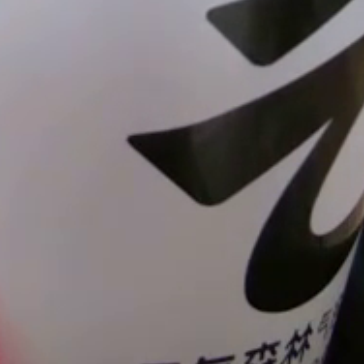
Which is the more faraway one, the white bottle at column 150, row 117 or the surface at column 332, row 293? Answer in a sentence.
Checking the white bottle at column 150, row 117 against the surface at column 332, row 293, the farther from the camera turns out to be the surface at column 332, row 293.
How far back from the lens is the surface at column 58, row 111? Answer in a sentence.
Seen from the camera, the surface at column 58, row 111 lies at a depth of 5.9 centimeters.
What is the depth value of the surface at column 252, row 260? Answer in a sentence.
In this image, the depth of the surface at column 252, row 260 is roughly 7.3 centimeters.
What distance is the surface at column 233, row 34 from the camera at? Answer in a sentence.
The camera sees the surface at column 233, row 34 at a depth of 6.1 centimeters.
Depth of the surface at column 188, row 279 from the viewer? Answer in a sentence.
Along the camera's viewing axis, the surface at column 188, row 279 is 7.1 centimeters out.
